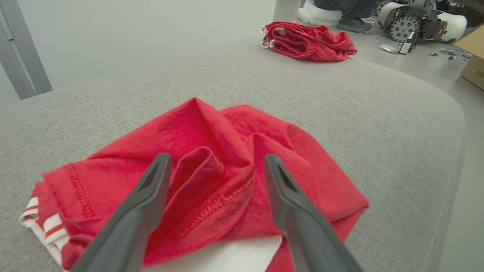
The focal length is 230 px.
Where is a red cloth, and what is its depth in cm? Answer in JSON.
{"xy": [308, 43], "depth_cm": 41.1}
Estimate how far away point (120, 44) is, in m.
0.665
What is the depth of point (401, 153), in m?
0.256
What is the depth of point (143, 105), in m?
0.288
